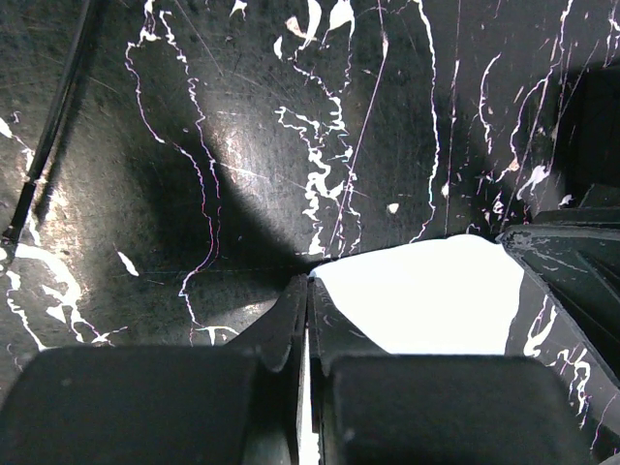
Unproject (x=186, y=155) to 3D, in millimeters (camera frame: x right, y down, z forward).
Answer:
(-40, -26, 120)

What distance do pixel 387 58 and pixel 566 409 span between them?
0.427 feet

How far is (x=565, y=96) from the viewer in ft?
0.568

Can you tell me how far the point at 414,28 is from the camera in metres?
0.135

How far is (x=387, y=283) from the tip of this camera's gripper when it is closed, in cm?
4.2

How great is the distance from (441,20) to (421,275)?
10.5cm

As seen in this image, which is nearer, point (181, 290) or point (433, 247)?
point (181, 290)

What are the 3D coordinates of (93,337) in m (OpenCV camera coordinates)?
(-0.075, 0.035, 0.128)

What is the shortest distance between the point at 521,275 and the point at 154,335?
18.5 centimetres

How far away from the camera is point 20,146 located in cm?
10.3

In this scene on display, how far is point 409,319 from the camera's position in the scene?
0.182 meters

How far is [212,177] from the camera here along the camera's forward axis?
12.6 cm

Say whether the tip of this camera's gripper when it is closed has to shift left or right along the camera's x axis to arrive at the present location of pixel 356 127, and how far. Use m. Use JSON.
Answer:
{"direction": "right", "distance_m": 0.018}

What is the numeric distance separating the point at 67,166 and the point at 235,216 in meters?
0.052

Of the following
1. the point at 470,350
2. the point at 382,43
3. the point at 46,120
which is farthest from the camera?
the point at 470,350

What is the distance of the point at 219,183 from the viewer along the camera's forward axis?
0.417 ft

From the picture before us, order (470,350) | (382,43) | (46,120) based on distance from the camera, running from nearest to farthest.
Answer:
1. (46,120)
2. (382,43)
3. (470,350)

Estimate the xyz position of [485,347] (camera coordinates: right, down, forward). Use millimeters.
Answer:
(100, 64, 214)

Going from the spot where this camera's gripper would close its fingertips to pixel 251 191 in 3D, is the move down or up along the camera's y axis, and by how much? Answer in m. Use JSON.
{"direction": "up", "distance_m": 0.035}

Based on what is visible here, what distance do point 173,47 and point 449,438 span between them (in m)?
0.118

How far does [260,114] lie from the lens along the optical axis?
0.125 m

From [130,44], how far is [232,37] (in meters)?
0.029

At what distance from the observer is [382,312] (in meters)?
0.173

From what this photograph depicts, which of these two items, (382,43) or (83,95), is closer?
(83,95)

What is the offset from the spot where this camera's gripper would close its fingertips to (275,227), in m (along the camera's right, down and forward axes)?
(-0.011, -0.023, -0.009)

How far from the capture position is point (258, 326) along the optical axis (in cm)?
9.3

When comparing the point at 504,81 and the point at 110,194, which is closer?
the point at 110,194
